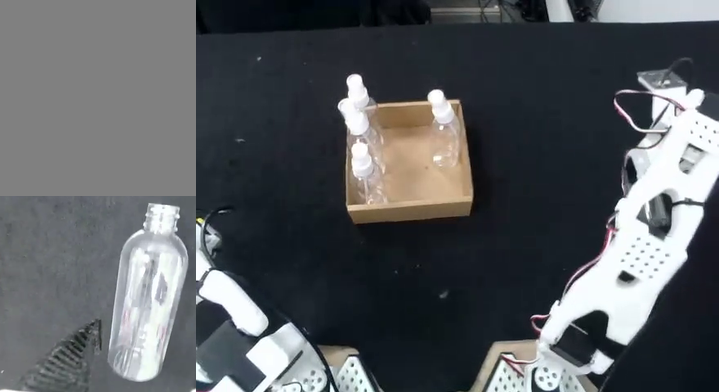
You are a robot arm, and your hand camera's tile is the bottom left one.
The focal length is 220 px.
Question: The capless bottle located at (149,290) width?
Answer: Maybe 43 millimeters.

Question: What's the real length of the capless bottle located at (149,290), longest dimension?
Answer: 116 millimeters.

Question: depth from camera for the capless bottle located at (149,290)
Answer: The camera is 138 millimeters from the capless bottle located at (149,290).

